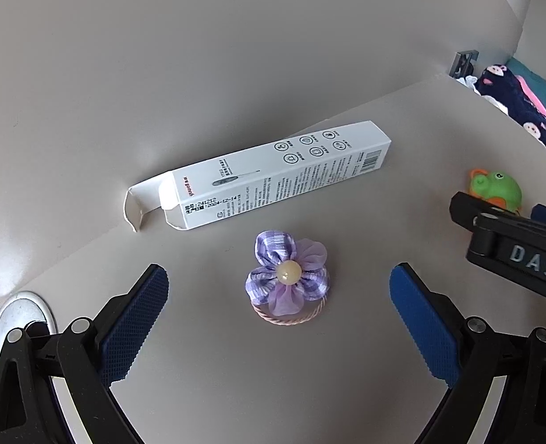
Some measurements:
**Find the distance between pixel column 210, row 415 and the worktop at column 368, row 380. (Unit: centimetres) No need to be exact. Say it as you would aloud.**
seven centimetres

**Quick check: how far is pixel column 57, row 215 from pixel column 370, row 355? (Unit: centimetres) No need to be exact. Say it as you would aloud.**
eighteen centimetres

**Depth of the worktop at column 368, row 380 from the viewer? (Unit: centimetres) No need to be exact. Say it as you would aloud.**
eleven centimetres

**Is pixel column 84, row 107 more remote from the camera than pixel column 57, row 215?**
no

**For this image, determine the depth of pixel column 111, row 374. (Unit: centimetres) No need to be exact. Say it as you would aloud.**
six centimetres

**Measure how far pixel column 84, row 107 and pixel column 228, row 216 are from each other. (Unit: centimetres) No need to be exact. Say it as you would aloud.**
ten centimetres

**Compute the norm of the vector from pixel column 95, row 209 to pixel column 111, row 374. (Unit: centimetres) No need to be exact. Say it as you would aloud.**
ten centimetres

